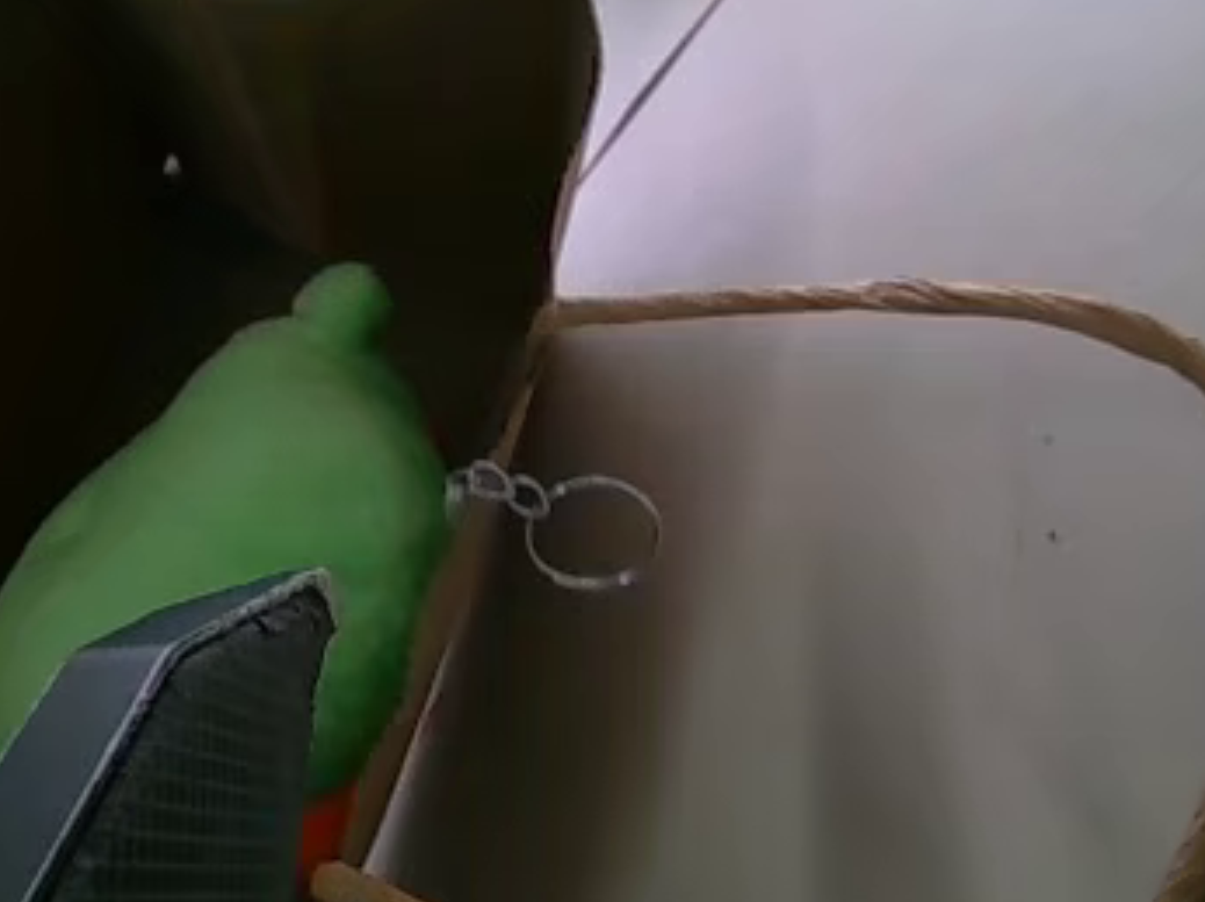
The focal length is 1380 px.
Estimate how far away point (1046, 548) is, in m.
0.14
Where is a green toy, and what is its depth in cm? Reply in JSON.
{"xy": [294, 457], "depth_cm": 19.5}
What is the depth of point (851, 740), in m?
0.16
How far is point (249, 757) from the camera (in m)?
0.09
